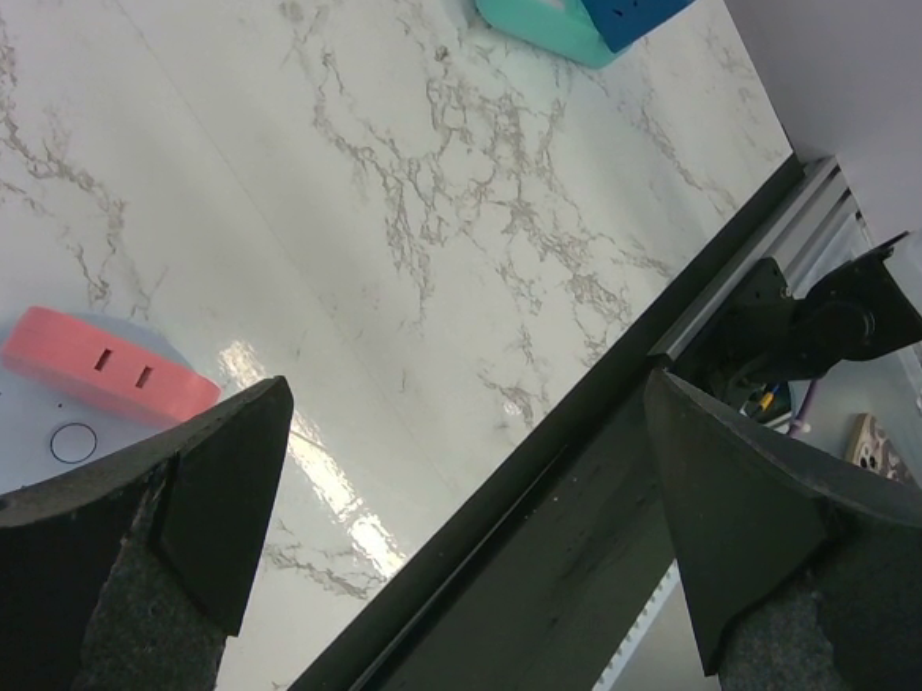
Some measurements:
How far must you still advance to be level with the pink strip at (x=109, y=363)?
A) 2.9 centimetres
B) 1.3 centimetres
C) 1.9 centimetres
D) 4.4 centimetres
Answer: A
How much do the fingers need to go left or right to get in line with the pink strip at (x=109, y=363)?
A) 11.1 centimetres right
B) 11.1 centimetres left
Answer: B
